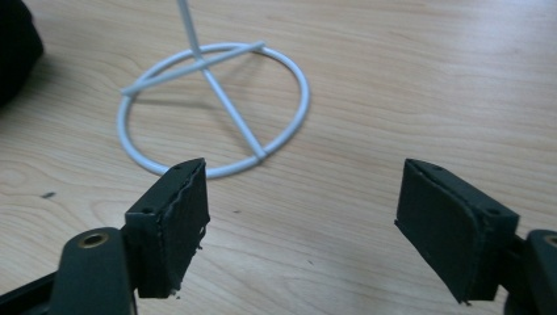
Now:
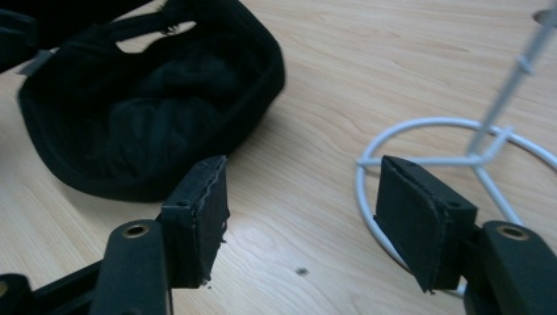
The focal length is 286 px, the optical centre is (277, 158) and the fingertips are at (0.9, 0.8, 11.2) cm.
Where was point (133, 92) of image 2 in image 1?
out of view
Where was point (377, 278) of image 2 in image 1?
[120, 184]
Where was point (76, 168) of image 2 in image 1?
out of view
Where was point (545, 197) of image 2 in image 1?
[278, 91]
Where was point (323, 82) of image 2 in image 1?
[106, 30]
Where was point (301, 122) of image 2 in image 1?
[82, 69]
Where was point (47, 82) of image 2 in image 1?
out of view
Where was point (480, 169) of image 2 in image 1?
[206, 72]
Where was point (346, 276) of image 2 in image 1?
[91, 188]
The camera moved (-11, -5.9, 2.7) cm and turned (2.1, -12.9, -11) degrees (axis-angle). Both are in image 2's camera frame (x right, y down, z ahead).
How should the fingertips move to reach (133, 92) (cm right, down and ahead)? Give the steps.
In image 1: out of view, so can't triangulate
Depth: about 26.4 cm
Right of the camera = (x - centre x) * depth / focal length = (133 - 277) * 26.4 / 286 = -13.3 cm
Down from the camera = (y - centre y) * depth / focal length = (92 - 158) * 26.4 / 286 = -6.1 cm
From the fingertips = (right, down, depth) - fingertips = (-13.3, -6.1, 26.4) - (0.9, 0.8, 11.2) = (-14.2, -6.9, 15.2) cm
Between the fingers? no
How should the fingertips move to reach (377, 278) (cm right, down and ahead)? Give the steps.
In image 1: (120, 184)
Lens distortion: small
Without the rotation = (120, 184) rotated by (-2.1, 12.9, 11) degrees = (192, 170)
Parallax in x = 192 - 377 = -185 px
Pixels from centre = 192 - 277 = -85 px
Depth = (focal length * move right - pixels from centre * move ahead) / parallax = (286 * (-11) - (-85) * 2.7) / (-185) = (-3146 - (-229.5)) / (-185) = -2916.5 / (-185) = 15.8 cm
Right of the camera = (x - centre x) * depth / focal length = (377 - 277) * 15.8 / 286 = 5.5 cm
Down from the camera = (y - centre y) * depth / focal length = (278 - 158) * 15.8 / 286 = 6.6 cm
From the fingertips = (right, down, depth) - fingertips = (5.5, 6.6, 15.8) - (0.9, 0.8, 11.2) = (4.6, 5.8, 4.6) cm
Between the fingers? no
